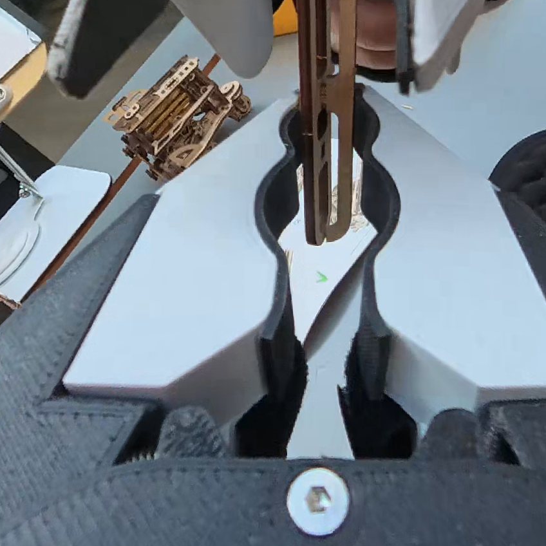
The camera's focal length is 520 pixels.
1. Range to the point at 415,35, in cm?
I'd say 6.9cm.
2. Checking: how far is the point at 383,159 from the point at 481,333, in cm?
It's about 4.2cm.
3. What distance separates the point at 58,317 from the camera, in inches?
I'd estimate 3.2in.
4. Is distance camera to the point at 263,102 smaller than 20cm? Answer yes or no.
No.
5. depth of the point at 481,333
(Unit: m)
The point at 481,333 sits about 0.071m away.
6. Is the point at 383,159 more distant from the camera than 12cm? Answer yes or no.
No.
